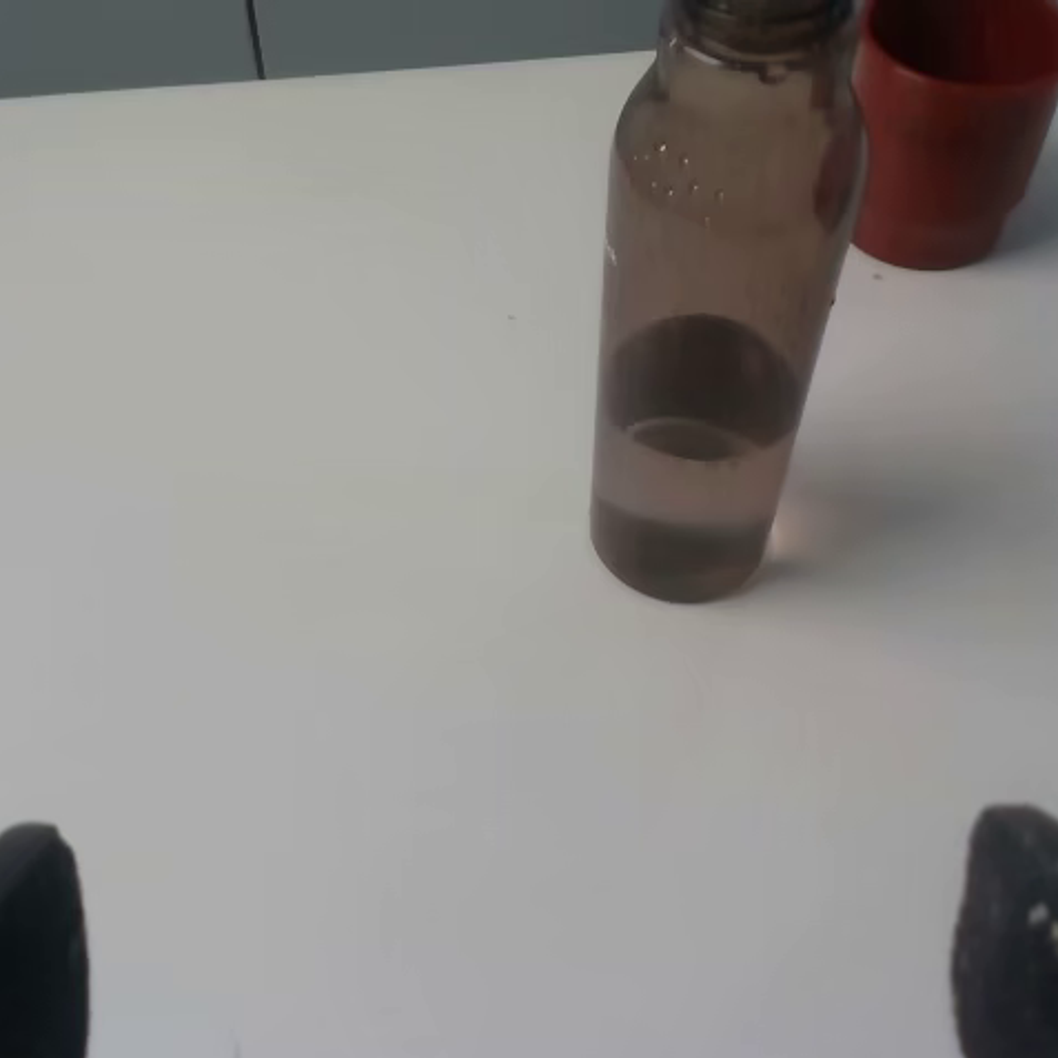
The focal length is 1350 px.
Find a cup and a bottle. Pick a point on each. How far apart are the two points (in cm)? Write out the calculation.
Cup: pixel (985, 105), depth ≈ 48.0 cm
Bottle: pixel (739, 143), depth ≈ 30.9 cm
Difference in the image plane ≈ 13.7 cm
Depth difference = 48.0 − 30.9 = 17.1 cm
Total distance = √(difference in the image plane² + depth difference²) = √(13.7² + 17.1²) = 21.9 cm
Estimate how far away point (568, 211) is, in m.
0.570
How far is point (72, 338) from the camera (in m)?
0.521
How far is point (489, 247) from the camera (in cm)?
55.6
